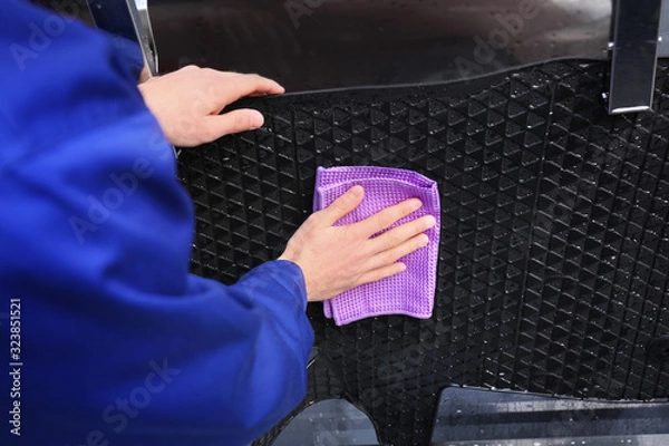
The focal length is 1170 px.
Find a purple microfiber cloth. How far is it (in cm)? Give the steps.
Pixel: (417, 262)
Opposite edges: (374, 167), (396, 313)
Apparent size = √((396 − 374)² + (313 − 167)²) = 148 px
Actual size ≈ 17.0 cm
Distance from the camera = focal length × actual size / apparent size = 1170 × 17.0 / 148 = 134.4 cm
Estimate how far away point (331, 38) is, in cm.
118.9
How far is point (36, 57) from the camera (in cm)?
88.8
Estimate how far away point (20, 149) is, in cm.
86.4
